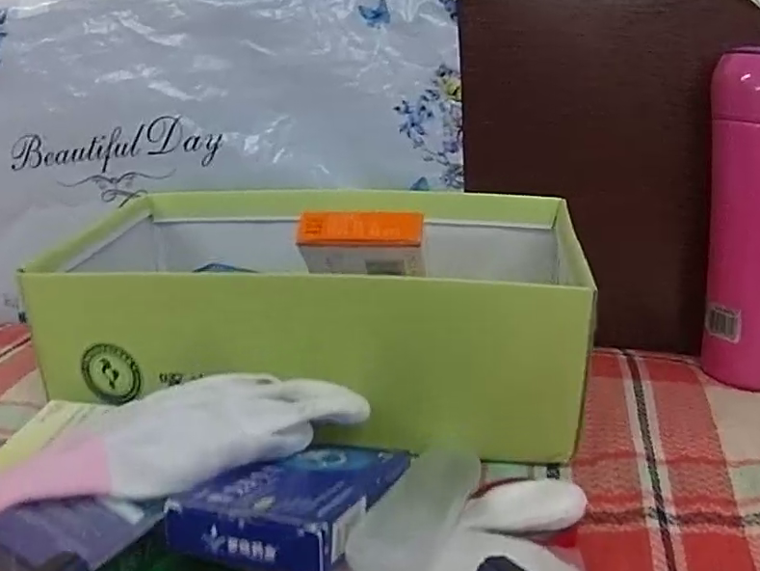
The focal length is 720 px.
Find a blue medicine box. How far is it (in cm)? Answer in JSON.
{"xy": [290, 514], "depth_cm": 22.3}
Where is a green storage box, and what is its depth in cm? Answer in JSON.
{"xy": [472, 353], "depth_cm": 30.2}
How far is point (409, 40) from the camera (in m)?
0.397
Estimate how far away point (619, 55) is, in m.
0.365
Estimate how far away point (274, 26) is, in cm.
41.3
